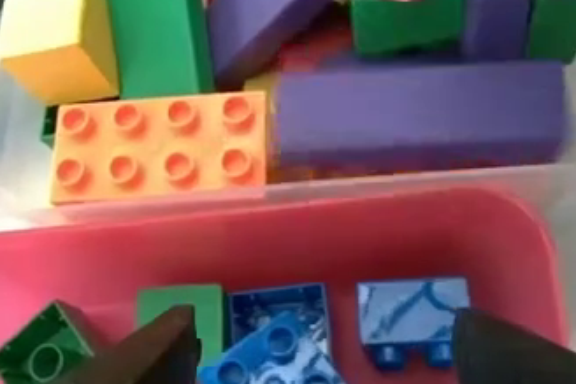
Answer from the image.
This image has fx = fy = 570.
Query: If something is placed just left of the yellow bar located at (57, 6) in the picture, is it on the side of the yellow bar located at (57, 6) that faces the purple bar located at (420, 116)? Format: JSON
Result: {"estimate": "no"}
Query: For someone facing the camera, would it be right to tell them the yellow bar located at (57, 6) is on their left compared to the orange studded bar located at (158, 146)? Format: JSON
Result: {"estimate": "no"}
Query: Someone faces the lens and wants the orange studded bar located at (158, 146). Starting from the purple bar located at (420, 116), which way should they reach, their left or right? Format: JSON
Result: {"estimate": "right"}
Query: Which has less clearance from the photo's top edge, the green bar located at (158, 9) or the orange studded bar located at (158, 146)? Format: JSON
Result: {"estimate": "the green bar"}
